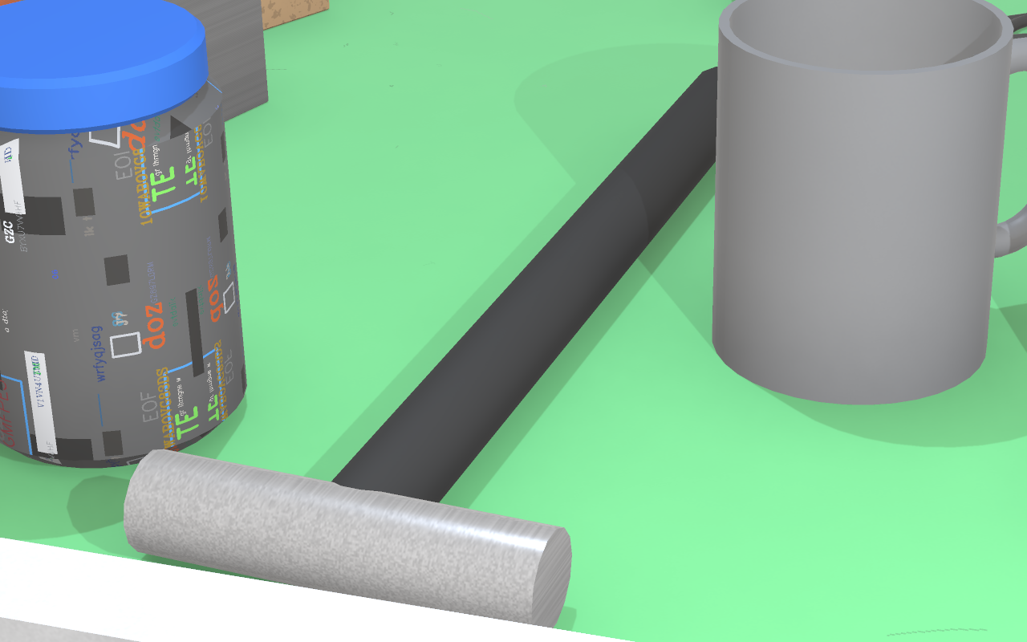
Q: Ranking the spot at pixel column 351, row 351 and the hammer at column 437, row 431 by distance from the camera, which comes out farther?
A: The spot at pixel column 351, row 351.
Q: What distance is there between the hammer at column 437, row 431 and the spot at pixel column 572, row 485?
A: 4.3cm.
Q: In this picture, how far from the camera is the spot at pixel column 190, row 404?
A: 60.6cm.
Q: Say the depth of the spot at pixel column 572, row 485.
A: 59.6cm.
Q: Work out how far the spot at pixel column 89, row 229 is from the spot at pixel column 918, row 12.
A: 25.2cm.
